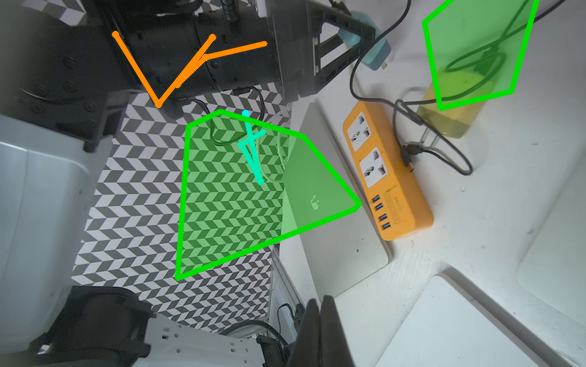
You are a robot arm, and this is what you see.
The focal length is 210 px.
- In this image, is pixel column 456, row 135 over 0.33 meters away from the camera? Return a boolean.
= false
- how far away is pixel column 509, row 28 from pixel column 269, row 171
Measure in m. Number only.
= 0.509
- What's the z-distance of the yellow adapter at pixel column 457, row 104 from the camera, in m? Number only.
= 0.170
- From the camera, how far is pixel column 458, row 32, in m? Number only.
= 0.180
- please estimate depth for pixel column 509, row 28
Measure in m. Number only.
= 0.151
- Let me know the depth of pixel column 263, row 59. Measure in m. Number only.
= 0.179
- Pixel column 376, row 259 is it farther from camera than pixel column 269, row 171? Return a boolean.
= false
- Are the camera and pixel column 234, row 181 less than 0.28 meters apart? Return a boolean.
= false
